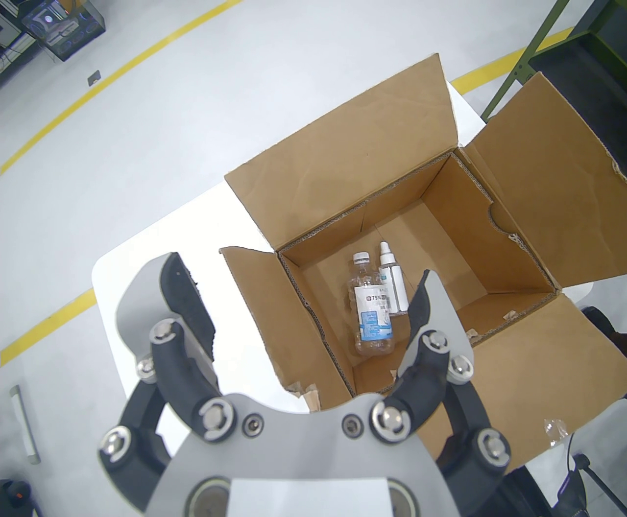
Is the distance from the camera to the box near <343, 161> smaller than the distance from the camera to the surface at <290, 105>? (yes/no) yes
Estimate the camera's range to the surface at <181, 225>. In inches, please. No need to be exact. Roughly 22in.
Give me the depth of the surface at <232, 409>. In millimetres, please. Estimated at 60mm.
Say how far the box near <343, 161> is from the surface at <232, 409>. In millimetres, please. About 305mm, straight-line.
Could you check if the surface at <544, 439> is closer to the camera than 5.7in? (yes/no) no
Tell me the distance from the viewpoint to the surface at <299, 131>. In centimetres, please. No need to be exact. 28cm from the camera.
